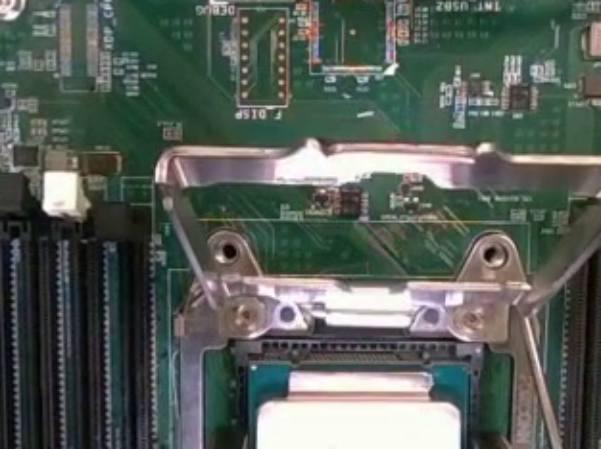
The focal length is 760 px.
depth from camera for the spot at pixel x=586, y=2 Around 6.1 inches.
Where in the image do you see a bracket, and how far from the camera (in inches)? x=396, y=173, 6.2 inches
Any motherboard in view? Yes.
Guess how far the spot at pixel x=83, y=419 is from the lens. Around 6.4 inches.
